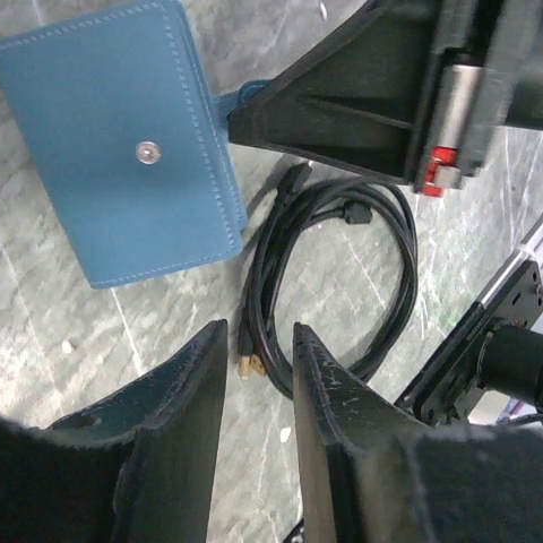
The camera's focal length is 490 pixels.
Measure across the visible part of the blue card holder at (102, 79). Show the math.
Physical size ≈ 7.6 cm
Edge pixels: (40, 176), (216, 110)
Apparent size = √((216 - 40)² + (176 - 110)²) = 188 px
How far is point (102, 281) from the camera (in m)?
0.214
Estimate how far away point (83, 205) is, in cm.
20.0
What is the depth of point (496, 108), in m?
0.163
